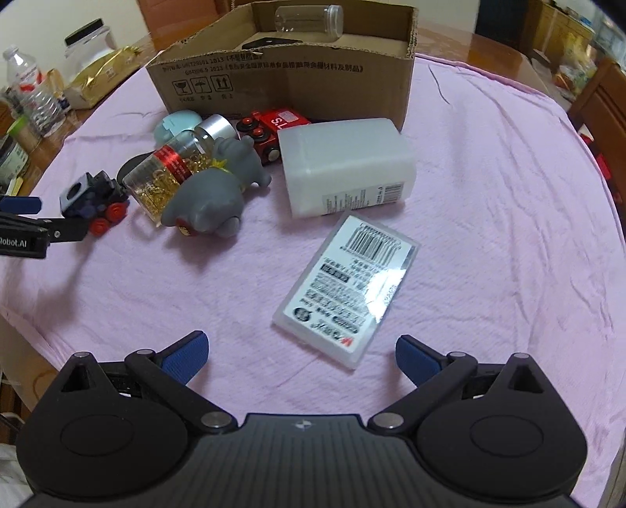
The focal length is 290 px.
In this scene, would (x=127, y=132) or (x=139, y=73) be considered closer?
(x=127, y=132)

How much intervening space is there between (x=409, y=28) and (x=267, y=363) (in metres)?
0.448

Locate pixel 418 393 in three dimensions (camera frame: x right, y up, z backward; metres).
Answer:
(0.030, -0.032, -0.066)

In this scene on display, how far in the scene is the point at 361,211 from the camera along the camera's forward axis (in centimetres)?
19.5

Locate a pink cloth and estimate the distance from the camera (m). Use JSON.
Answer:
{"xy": [508, 234], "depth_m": 0.176}

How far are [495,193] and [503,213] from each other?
2.0cm

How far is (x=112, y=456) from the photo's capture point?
1.49 inches

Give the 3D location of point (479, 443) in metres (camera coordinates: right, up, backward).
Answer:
(0.035, -0.035, -0.043)

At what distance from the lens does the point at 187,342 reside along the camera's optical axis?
0.113m

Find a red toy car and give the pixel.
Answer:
(270, 130)

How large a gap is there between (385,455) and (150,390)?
62mm

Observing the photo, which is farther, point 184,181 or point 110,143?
point 110,143

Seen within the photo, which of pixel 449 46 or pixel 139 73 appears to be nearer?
pixel 449 46

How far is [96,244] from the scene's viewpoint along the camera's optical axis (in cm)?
21.0

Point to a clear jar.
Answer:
(308, 19)

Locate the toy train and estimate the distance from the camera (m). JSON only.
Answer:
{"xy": [93, 195], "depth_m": 0.183}

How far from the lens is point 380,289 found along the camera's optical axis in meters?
0.162

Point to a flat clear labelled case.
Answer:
(348,289)

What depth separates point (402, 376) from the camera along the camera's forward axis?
0.484ft

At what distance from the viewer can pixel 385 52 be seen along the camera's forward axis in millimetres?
285

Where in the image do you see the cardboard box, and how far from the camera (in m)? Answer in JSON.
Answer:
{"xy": [282, 74], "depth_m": 0.200}

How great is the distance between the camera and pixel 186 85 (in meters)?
0.228

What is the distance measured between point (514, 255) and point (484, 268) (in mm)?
31
